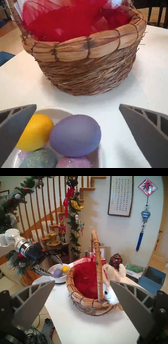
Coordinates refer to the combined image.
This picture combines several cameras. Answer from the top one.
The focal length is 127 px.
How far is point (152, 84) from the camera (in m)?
0.249
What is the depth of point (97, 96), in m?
0.247
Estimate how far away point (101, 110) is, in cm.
22.3
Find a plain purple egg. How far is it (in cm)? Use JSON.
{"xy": [76, 135], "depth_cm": 11.4}
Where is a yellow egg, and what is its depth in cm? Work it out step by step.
Location: (36, 132)
Edges: (27, 151), (46, 115)
Size in pixels = √((46 - 27)² + (151 - 115)²) = 41 px
True size ≈ 4.7 cm
Distance = focal length × true size / size in pixels = 127 × 4.7 / 41 = 14.6 cm
